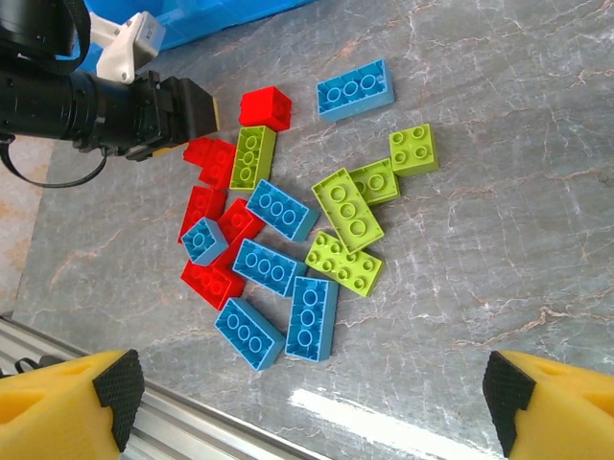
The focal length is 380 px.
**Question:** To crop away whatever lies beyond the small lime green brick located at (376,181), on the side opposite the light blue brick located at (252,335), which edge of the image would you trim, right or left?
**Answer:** Right.

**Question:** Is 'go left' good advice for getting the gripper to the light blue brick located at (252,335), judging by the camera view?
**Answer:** Yes.

